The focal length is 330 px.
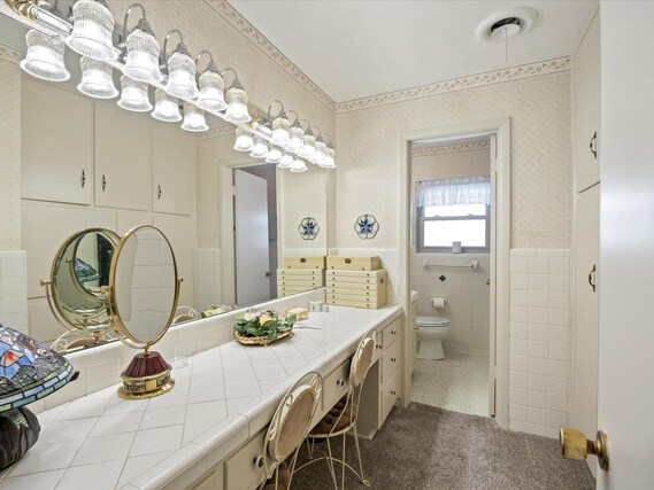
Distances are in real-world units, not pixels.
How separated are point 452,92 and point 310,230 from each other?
4.70 feet

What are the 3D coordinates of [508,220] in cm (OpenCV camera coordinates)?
(121, -16, 223)

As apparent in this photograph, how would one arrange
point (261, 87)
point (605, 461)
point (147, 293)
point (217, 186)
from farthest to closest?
point (261, 87), point (217, 186), point (147, 293), point (605, 461)

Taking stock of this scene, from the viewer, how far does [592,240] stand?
174 cm

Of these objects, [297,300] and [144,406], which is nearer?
[144,406]

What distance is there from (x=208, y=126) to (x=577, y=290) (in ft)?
7.34

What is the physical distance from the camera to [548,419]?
2.15 m

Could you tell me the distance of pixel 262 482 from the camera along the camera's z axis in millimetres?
978

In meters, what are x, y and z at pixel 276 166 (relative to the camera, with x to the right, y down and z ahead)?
(-0.32, -0.50, 2.11)

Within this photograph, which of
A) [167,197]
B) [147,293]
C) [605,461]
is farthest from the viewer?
[167,197]

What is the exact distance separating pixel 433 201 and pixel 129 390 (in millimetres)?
3578

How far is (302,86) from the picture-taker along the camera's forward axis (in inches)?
91.0

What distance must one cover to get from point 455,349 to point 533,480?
2.02 m

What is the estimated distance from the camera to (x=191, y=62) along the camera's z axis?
1.25 m

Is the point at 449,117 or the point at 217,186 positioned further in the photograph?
the point at 449,117

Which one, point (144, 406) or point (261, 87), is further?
point (261, 87)

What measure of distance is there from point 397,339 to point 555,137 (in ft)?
5.56

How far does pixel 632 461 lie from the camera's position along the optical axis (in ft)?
1.58

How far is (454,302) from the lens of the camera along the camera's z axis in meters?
3.77

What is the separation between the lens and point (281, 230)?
222 centimetres

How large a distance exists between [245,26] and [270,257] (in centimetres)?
128

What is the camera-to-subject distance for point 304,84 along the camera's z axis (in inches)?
91.3

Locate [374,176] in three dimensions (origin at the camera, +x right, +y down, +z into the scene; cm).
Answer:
(37, -55, 264)
